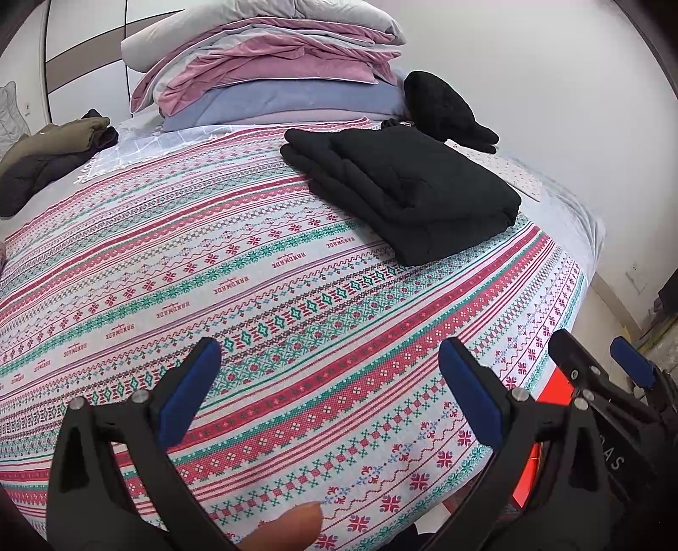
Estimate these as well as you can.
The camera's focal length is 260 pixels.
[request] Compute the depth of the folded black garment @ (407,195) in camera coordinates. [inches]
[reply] 10.9 in
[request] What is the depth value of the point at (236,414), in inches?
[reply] 6.2 in
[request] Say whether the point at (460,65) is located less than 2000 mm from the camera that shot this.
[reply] Yes
